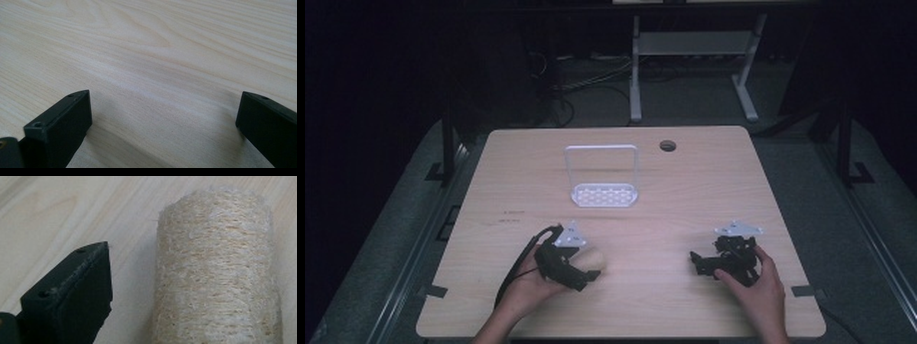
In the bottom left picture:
**Question:** The rough tan loofah roll at column 216, row 290 from the spot at column 186, row 259, distance?
**Answer:** Roughly 1.5 cm.

**Question:** Order the spot at column 60, row 186 and the spot at column 186, row 259 by distance to the camera: which is closest?
**Answer:** The spot at column 186, row 259.

**Question:** Depth estimate for the rough tan loofah roll at column 216, row 290, please.
**Answer:** Roughly 8.5 cm.

**Question:** Work out how far the spot at column 251, row 220 is from the camera's viewpoint.
**Answer:** Roughly 9.2 cm.

**Question:** So how far away from us is the spot at column 214, row 203 in this picture?
**Answer:** Roughly 9.4 cm.

**Question:** Can you tell how far the spot at column 70, row 297 is from the camera?
**Answer:** Roughly 7.4 cm.

**Question:** So how far away from us is the spot at column 227, row 270 in this picture?
**Answer:** Roughly 8.6 cm.

